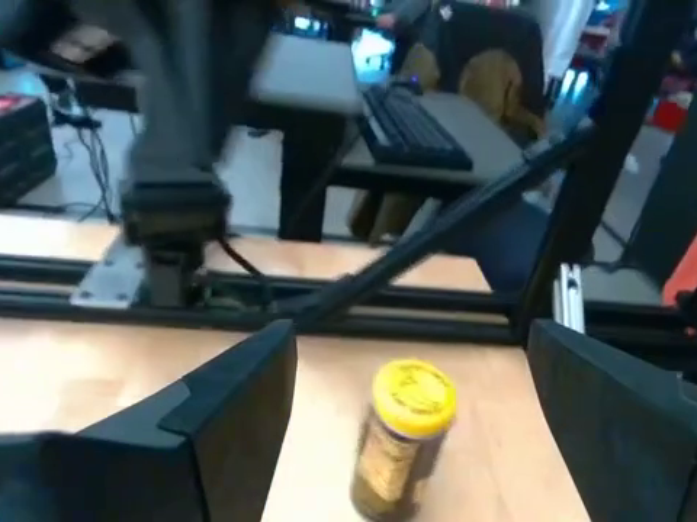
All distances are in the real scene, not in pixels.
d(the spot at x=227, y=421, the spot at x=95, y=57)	0.230 m
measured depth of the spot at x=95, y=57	0.233 m
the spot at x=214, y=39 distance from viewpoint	0.175 m
